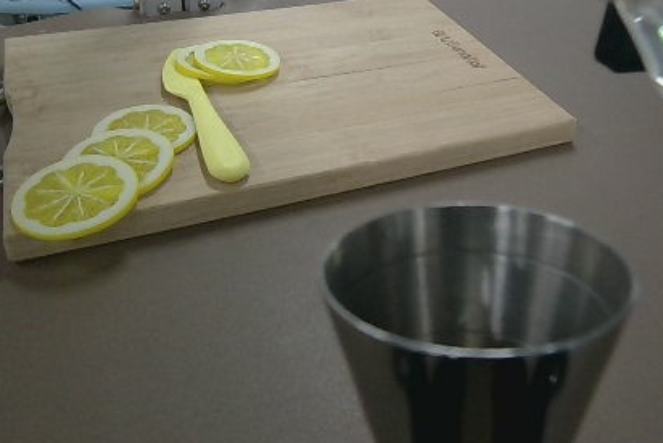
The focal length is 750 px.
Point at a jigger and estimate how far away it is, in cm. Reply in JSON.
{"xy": [477, 314], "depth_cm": 13.3}
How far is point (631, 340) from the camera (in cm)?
33.5
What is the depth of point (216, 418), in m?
0.29
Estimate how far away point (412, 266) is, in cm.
13.3
